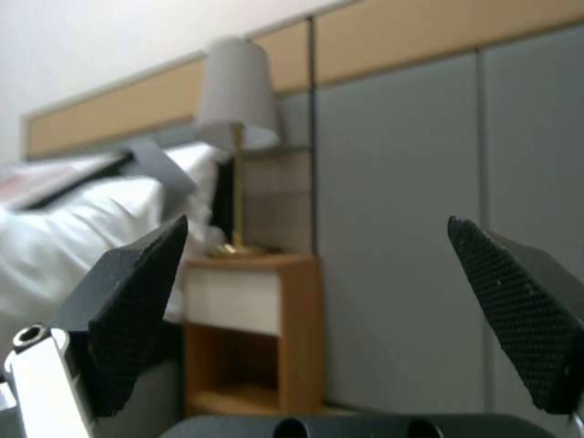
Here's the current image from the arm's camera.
From the camera, how far is the point at <354, 88>? Use a full sentence. The image puts the point at <354, 88> at a depth of 1014 mm.
What is the distance between the camera and the point at <225, 232>? Use a full sentence. Seen from the camera, the point at <225, 232> lies at a depth of 1223 mm.
How much is the distance from the point at <225, 232> to the point at <161, 65>? Use a full sentence. The point at <161, 65> lies at a distance from the point at <225, 232> of about 762 mm.
What's the length of the vector from the point at <303, 166> to the point at <354, 88>? Use a full sentence. distance from the point at <303, 166> to the point at <354, 88> is roughly 277 mm
The point at <73, 266> and the point at <497, 88>: which is further from the camera? Use a full sentence. Of the two, the point at <73, 266> and the point at <497, 88>, the farther is the point at <497, 88>.
depth of the point at <303, 166>
Use a full sentence. From where the picture was taken, the point at <303, 166> is about 1120 mm away.
